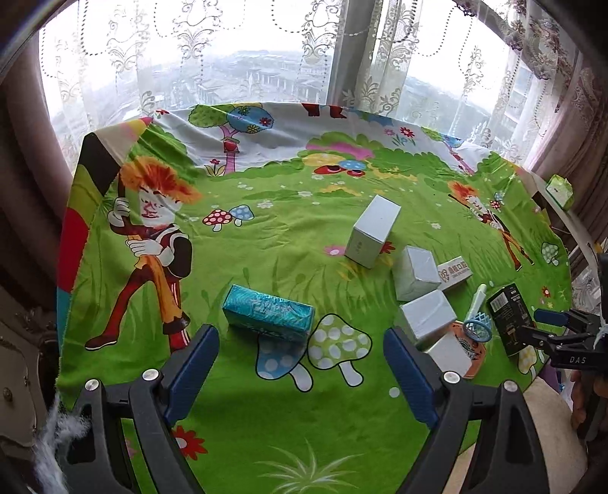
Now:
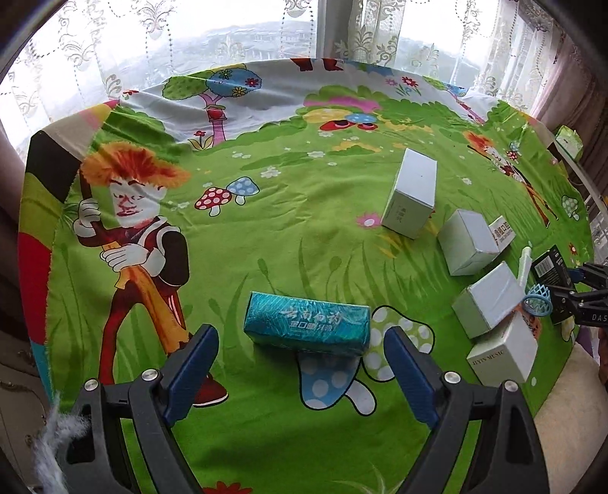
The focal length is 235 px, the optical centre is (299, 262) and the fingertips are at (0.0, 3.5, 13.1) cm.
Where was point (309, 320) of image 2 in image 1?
[268, 308]
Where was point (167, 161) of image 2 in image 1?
[186, 181]
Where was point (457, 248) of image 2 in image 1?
[403, 277]
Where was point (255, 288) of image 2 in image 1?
[236, 284]
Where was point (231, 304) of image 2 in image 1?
[217, 295]
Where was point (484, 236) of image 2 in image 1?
[427, 268]
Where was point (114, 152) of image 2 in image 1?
[146, 165]
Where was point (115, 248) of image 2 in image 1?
[137, 239]
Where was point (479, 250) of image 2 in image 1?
[418, 279]
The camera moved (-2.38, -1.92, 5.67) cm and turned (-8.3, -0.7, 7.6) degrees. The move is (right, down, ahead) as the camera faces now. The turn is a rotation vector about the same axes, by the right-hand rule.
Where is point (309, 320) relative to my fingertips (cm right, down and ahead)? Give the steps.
Same point in image 1: (268, 308)
Lens distortion: small
Corrected for the turn = (268, 308) rotated by (8.3, 0.7, -7.6) degrees = (275, 277)
Shift in y = 277 - 320 = -43 px
Pixels from centre = 277 - 262 = 15 px
Depth = (focal length * move down - pixels from centre * move ahead) / shift = (235 * (-1.92) - 15 * 5.67) / (-43) = (-451.2 - 85.05) / (-43) = -536.25 / (-43) = 12.5 cm
Right of the camera = (x - centre x) * depth / focal length = (309 - 299) * 12.5 / 235 = 0.5 cm
Down from the camera = (y - centre y) * depth / focal length = (320 - 262) * 12.5 / 235 = 3.1 cm
Offset = (right, down, depth) - fingertips = (0.5, 3.1, 12.5) - (0.0, 3.5, 13.1) = (0.5, -0.4, -0.6) cm
Would the fingertips close on that exact spot? yes
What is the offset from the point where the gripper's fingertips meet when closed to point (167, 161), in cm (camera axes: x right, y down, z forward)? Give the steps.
Same point in image 1: (186, 181)
Lens distortion: too large to triangulate
Depth: about 22.7 cm
Right of the camera: about -15.6 cm
Down from the camera: about -12.0 cm
Offset = (right, down, depth) - fingertips = (-15.6, -12.0, 22.7) - (0.0, 3.5, 13.1) = (-15.6, -15.5, 9.6) cm
Would the fingertips close on that exact spot? no
